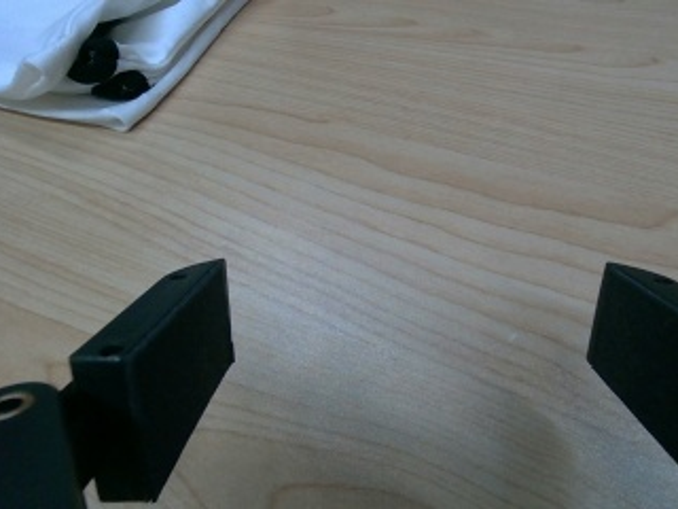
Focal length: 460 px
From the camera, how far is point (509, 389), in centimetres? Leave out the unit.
11.3
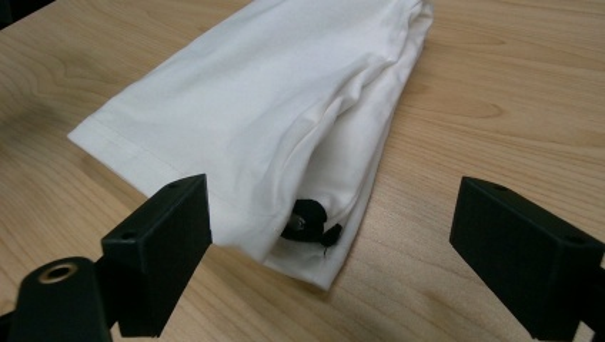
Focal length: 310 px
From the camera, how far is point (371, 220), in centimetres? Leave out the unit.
14.3
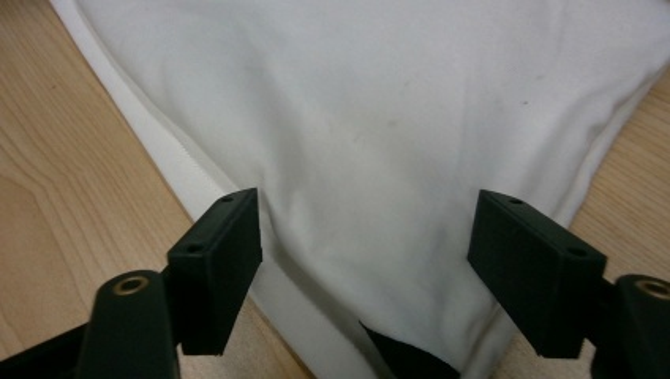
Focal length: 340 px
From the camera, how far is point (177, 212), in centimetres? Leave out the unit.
12.1
